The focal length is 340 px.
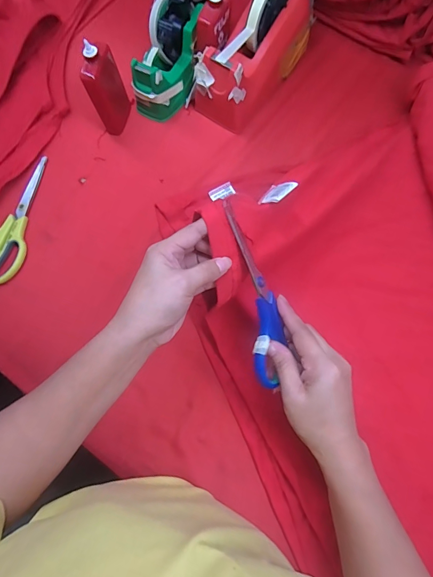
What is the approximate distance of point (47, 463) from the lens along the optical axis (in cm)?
29.8

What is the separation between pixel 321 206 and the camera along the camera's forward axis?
0.393 metres

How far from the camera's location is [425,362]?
0.400 meters

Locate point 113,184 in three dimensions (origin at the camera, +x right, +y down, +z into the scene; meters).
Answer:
(-0.145, -0.147, 0.480)

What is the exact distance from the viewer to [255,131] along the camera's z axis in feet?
1.610

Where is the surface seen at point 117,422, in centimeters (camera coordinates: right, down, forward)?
(-12.1, 16.3, 41.3)

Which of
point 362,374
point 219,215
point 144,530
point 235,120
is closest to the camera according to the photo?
point 144,530

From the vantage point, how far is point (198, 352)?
41.4cm

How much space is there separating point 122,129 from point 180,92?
98 millimetres

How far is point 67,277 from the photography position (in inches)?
17.44

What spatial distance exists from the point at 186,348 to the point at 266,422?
0.127 m

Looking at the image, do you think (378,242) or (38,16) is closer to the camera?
(378,242)

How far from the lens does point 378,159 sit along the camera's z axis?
43.5 centimetres

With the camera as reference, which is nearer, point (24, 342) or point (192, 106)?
point (24, 342)

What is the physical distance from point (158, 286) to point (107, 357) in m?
0.072

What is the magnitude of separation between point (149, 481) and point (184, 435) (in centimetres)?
7.3

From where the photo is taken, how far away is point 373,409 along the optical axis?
400 millimetres

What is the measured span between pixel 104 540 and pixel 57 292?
0.307 meters

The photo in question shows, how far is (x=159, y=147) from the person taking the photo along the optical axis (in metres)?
0.490

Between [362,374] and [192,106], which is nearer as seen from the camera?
[362,374]

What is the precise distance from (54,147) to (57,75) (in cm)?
12.4

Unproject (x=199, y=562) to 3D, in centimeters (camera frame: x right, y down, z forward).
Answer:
(-1.1, 17.9, 22.3)

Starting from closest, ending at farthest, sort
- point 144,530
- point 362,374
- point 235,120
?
point 144,530 → point 362,374 → point 235,120
